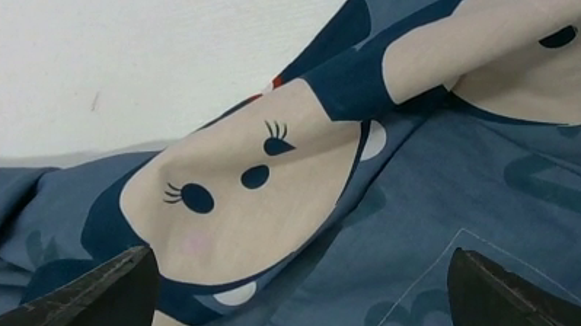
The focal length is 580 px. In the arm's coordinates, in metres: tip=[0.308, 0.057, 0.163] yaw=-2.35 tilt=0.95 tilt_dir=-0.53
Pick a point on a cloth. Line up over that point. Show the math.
Cloth: pixel (510, 99)
Spot straight below the gripper: (400, 232)
Offset right in the picture ≈ 0.054 m
Offset up in the picture ≈ 0.066 m
Picture right, in the arm's axes = (cos(yaw), sin(yaw)) = (cos(-2.35), sin(-2.35)) = (-0.703, -0.711)
Picture up, in the arm's axes = (-sin(yaw), cos(yaw)) = (0.711, -0.703)
Move = offset right · picture right + offset up · picture up = 0.054 · (-0.703, -0.711) + 0.066 · (0.711, -0.703) = (0.009, -0.085) m
Target = tip + move = (0.308, 0.057) + (0.009, -0.085) = (0.317, -0.028) m
Distance to move = √(0.009² + (-0.085)²) = 0.085 m
Already lined up (within 0.02 m)? 0.085 ≥ 0.02, so no
